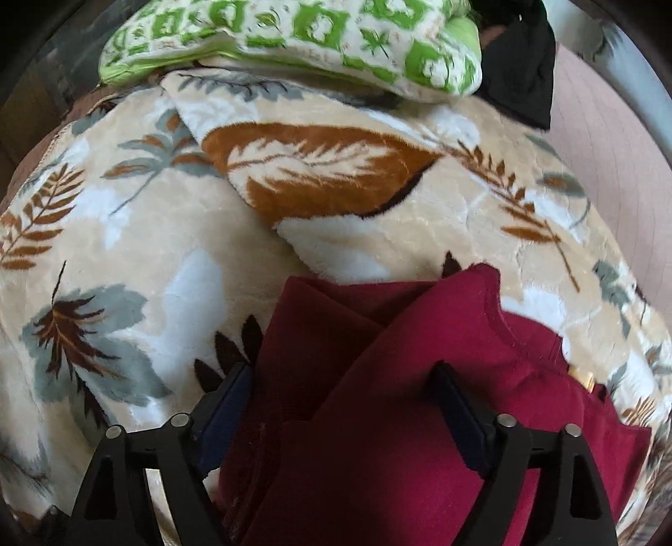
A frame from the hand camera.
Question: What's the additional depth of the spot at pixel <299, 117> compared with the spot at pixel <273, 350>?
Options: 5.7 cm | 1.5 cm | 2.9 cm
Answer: 5.7 cm

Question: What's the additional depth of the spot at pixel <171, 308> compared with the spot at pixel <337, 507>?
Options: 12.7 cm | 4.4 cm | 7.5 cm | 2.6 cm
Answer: 4.4 cm

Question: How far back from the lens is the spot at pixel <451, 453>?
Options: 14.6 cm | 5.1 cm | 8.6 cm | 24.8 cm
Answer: 8.6 cm

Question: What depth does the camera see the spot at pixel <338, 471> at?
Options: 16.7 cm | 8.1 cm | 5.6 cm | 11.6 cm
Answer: 8.1 cm

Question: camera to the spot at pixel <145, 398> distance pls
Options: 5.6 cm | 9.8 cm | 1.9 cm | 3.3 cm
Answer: 9.8 cm

